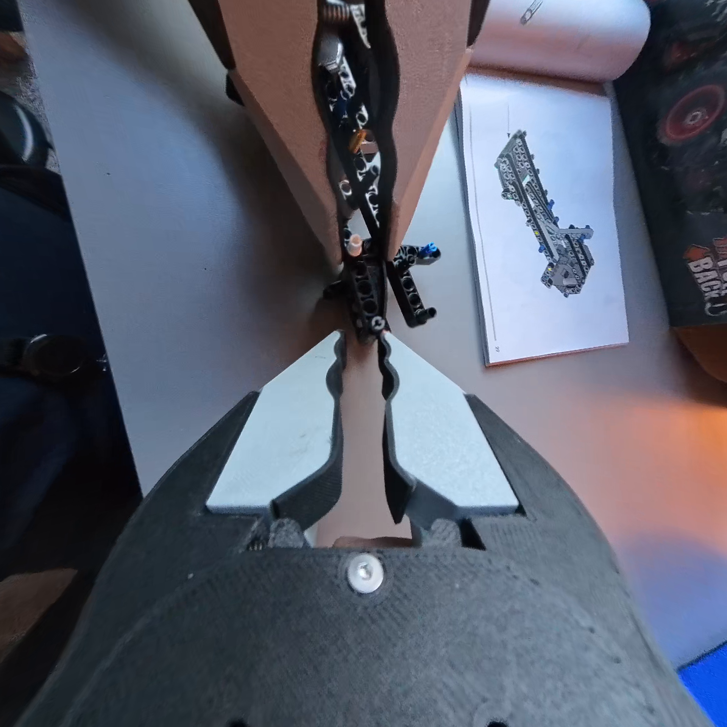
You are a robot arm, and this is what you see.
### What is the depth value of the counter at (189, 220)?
16.0 cm

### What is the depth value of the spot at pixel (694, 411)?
25.3 cm

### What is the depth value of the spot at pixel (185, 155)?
15.9 cm

